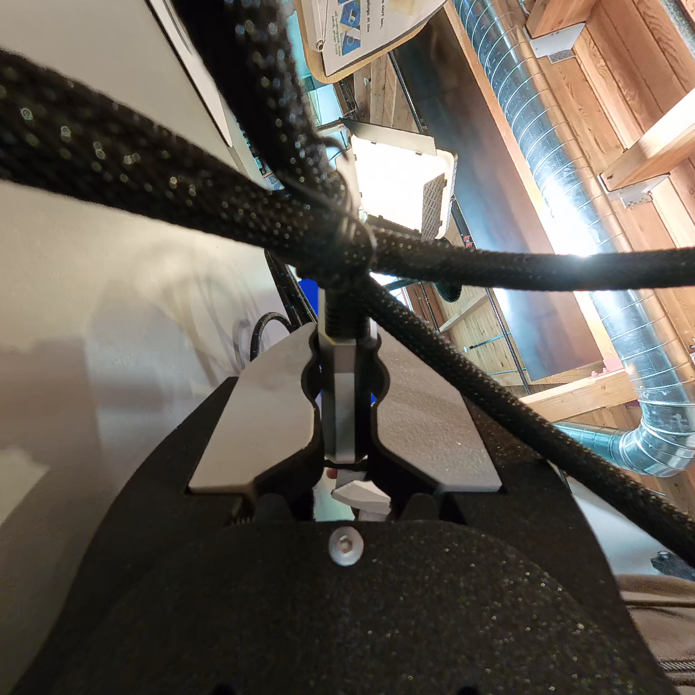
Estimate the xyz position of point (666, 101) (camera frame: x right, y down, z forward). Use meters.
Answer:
(1.895, -1.465, 1.734)

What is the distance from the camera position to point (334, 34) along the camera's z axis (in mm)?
411

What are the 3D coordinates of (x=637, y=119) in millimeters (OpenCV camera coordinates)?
(1886, -1481, 1898)

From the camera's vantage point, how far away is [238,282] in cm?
25.9

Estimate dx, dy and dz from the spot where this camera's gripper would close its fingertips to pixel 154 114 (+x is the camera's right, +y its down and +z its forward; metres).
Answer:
(-0.125, -0.142, 0.046)

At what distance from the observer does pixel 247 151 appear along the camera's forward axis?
22.44 inches

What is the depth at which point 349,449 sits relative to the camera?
10.9 cm

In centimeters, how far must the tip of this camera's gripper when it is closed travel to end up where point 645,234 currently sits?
276.4

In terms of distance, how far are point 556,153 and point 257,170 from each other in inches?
75.11

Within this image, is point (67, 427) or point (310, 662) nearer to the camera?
point (310, 662)

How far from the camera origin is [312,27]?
0.38 m

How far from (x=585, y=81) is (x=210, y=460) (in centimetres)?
336.5

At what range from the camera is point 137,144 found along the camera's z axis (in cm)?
3.9

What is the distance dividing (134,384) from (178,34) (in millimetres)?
393

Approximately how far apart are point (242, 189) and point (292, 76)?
17 millimetres

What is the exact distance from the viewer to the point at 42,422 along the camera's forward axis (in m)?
0.07

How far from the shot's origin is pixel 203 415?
80 mm

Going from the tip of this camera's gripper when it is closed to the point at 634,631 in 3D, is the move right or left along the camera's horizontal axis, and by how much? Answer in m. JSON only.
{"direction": "right", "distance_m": 0.044}

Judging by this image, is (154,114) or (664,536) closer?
(664,536)

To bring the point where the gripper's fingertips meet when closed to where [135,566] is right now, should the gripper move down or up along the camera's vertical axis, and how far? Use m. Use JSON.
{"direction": "down", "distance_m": 0.048}

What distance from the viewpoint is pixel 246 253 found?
1.031 feet

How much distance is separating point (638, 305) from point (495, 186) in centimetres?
137.8

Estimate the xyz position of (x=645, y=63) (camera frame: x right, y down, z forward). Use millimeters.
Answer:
(1819, -1733, 1777)

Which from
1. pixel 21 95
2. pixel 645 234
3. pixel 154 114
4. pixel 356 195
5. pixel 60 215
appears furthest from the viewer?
pixel 645 234

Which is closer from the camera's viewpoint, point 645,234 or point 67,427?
point 67,427

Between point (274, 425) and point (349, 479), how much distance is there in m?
0.27

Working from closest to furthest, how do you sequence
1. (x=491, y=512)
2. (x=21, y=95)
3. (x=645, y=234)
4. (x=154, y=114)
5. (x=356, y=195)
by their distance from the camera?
(x=21, y=95) < (x=491, y=512) < (x=154, y=114) < (x=356, y=195) < (x=645, y=234)
